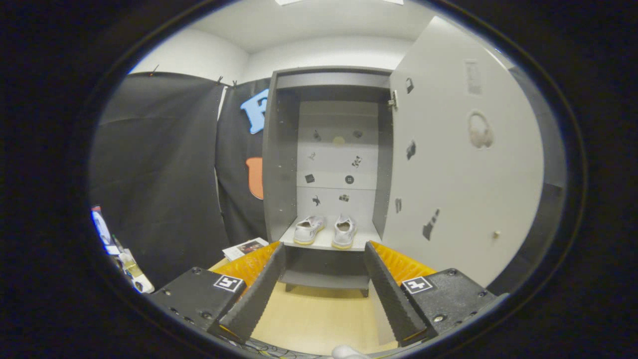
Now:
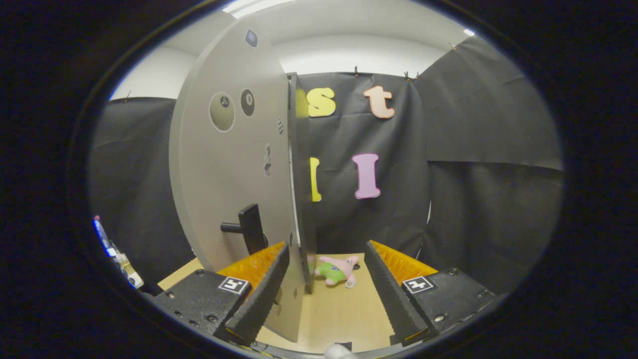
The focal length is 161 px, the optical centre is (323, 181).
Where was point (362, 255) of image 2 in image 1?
hidden
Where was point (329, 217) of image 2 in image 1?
hidden
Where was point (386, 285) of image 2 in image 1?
on the gripper
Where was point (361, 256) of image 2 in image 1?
hidden
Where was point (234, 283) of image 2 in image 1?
on the gripper
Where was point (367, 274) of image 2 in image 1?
hidden
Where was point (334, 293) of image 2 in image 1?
hidden
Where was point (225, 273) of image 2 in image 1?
on the gripper
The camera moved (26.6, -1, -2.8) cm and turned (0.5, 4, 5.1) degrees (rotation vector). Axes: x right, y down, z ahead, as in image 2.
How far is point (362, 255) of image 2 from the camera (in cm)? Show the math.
Same point in image 1: hidden, so can't triangulate
Estimated depth ≈ 87.6 cm
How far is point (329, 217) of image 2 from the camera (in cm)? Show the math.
Same point in image 1: hidden, so can't triangulate
Estimated depth ≈ 96.4 cm
